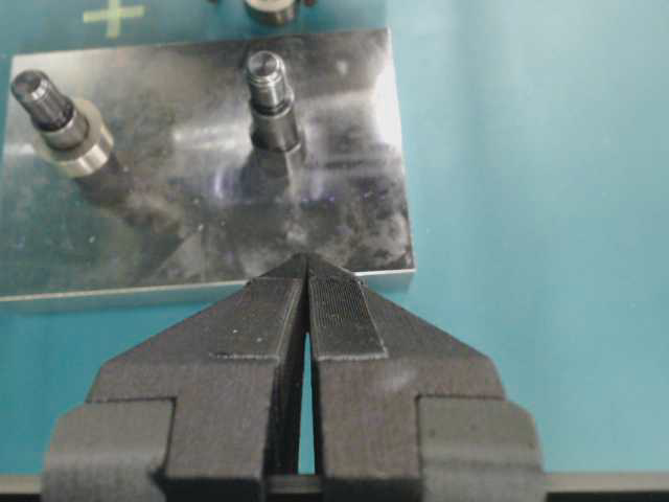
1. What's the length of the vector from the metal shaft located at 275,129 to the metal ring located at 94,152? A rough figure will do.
around 6 centimeters
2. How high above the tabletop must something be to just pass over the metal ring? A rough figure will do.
around 5 centimeters
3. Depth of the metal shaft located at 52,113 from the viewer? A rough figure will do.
around 20 centimeters
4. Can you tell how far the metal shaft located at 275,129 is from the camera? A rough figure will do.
around 21 centimeters
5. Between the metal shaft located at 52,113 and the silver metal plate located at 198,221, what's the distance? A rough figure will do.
around 6 centimeters
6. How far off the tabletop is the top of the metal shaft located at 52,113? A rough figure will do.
around 8 centimeters
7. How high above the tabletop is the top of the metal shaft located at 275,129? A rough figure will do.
around 8 centimeters
